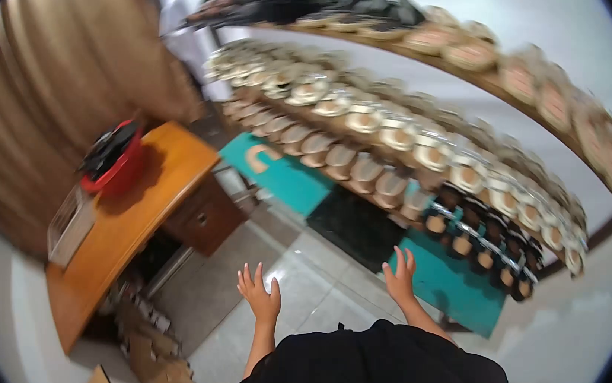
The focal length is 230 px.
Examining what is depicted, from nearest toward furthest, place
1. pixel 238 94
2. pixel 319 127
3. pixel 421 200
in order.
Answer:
pixel 421 200, pixel 319 127, pixel 238 94

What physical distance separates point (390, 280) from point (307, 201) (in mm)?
533

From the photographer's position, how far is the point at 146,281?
127.1 cm

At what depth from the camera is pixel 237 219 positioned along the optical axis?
5.034 ft

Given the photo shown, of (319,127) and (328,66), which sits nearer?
(328,66)

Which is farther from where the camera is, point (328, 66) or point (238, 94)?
point (238, 94)

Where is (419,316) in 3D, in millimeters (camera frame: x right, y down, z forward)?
(266, 294, 431)

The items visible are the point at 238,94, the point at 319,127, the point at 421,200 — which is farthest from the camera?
the point at 238,94

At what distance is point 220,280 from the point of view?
4.848ft

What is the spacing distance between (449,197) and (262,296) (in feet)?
1.933

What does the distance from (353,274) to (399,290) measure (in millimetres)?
853

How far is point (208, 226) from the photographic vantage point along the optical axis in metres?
1.290

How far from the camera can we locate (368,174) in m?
0.646

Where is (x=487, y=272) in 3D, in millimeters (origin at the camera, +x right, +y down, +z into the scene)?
(540, 246, 491)

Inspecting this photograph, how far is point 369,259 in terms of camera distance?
0.855 m

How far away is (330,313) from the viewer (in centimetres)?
122.6

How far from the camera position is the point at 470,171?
420 millimetres

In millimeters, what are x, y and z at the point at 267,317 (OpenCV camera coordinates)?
(-85, 280, 451)

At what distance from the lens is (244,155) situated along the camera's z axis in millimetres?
1164

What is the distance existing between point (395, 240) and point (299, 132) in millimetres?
549

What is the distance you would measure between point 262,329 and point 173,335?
130.5 cm

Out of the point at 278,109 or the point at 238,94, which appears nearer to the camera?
the point at 278,109

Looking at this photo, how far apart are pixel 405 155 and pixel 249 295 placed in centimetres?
59.5
